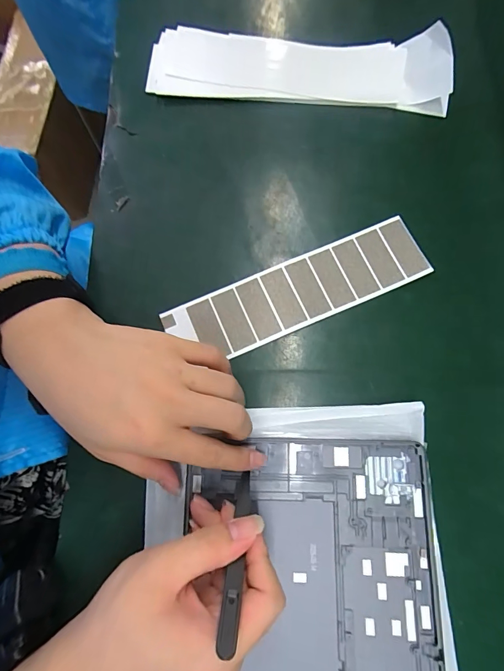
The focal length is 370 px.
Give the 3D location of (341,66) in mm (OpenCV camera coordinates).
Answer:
(87, -263, 363)

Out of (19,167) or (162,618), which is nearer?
(162,618)

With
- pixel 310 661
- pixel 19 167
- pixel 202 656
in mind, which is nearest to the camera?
pixel 202 656

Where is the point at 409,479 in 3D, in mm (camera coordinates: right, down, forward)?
(111, 102, 261)

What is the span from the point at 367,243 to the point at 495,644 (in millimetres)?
294

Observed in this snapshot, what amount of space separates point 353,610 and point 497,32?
49.2 centimetres

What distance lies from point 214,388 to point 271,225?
158mm

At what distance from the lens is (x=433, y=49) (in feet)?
1.050

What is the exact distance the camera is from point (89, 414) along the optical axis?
0.702ft

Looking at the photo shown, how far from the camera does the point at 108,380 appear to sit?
21.2 cm

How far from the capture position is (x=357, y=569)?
0.250 metres

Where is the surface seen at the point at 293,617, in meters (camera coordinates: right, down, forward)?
(0.027, 0.185, 0.244)

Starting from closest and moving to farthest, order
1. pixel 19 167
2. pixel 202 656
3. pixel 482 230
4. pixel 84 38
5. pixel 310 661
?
1. pixel 202 656
2. pixel 310 661
3. pixel 19 167
4. pixel 482 230
5. pixel 84 38

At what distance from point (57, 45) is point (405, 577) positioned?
3.111 ft

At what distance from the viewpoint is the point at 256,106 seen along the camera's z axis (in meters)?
0.351

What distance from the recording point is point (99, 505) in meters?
0.271

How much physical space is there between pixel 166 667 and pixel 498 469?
24.1cm

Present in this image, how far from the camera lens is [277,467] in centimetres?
26.7

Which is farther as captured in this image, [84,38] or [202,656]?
[84,38]

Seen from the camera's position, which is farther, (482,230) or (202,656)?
(482,230)

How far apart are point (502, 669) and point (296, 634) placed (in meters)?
0.134

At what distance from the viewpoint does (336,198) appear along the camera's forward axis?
0.324 meters

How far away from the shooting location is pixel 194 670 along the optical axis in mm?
172
